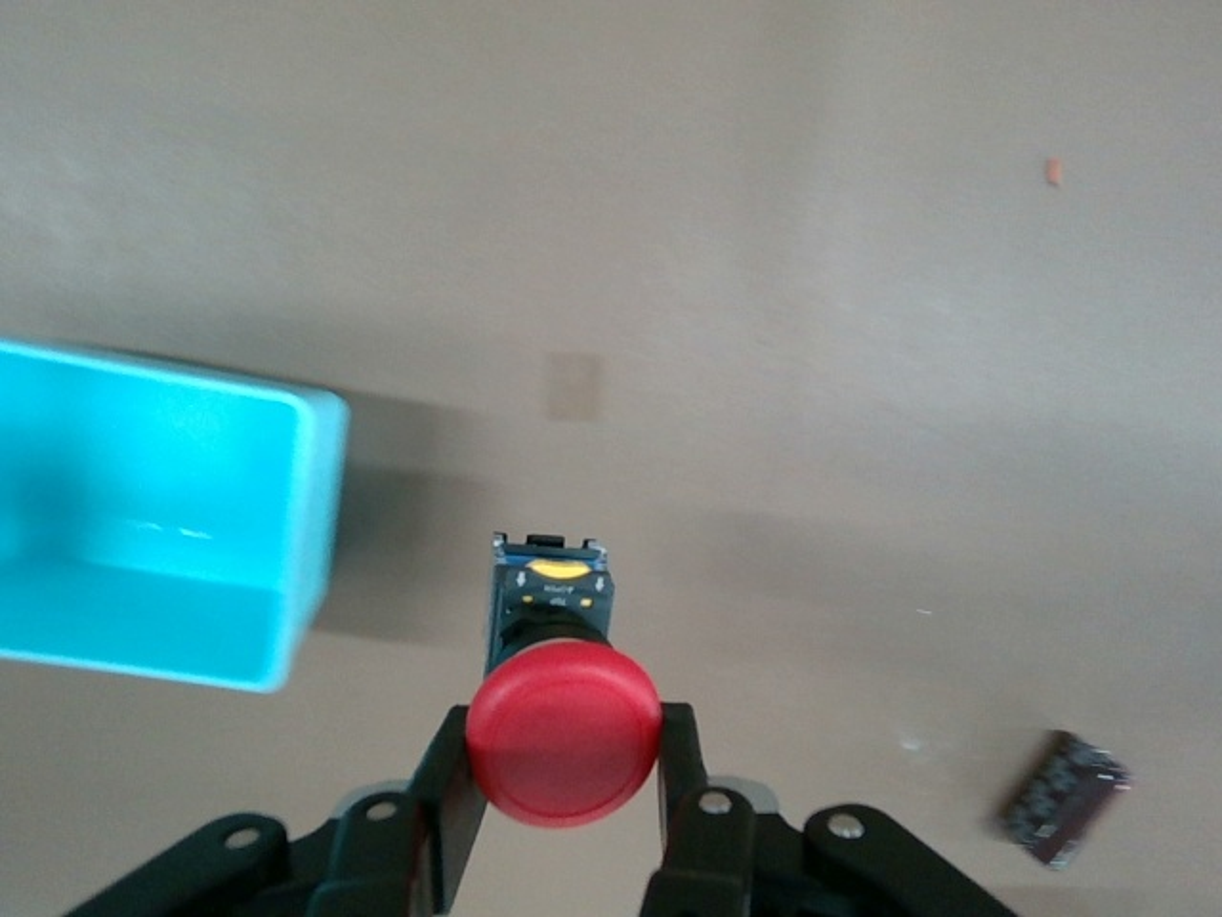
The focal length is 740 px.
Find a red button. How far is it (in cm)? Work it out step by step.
Location: (566, 721)
Endpoints: (466, 733), (657, 733)
Apparent size = 657 - 466 = 191 px
True size ≈ 3.6 cm
Depth = focal length × true size / apparent size = 740 × 3.6 / 191 = 13.9 cm
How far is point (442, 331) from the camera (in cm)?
31.2
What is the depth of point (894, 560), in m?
0.349
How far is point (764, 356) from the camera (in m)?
0.325
